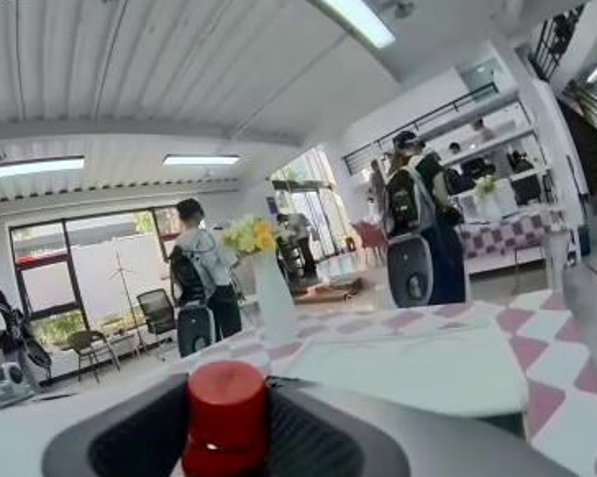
Input: Tell me the distance between the surface at x=72, y=115 and the surface at x=82, y=295. [metres] Just the number.
Output: 2.98
Input: From where this photo was taken, how far away is the surface at x=246, y=166 in metres? Just the number.
Output: 4.88
Input: Which lies at a shorter distance from the camera: the surface at x=148, y=194 or the surface at x=72, y=115?
Output: surface at x=72, y=115
Input: what is distance between the surface at x=369, y=59 and the surface at x=89, y=254
[metres] Just the number.
Output: 5.12
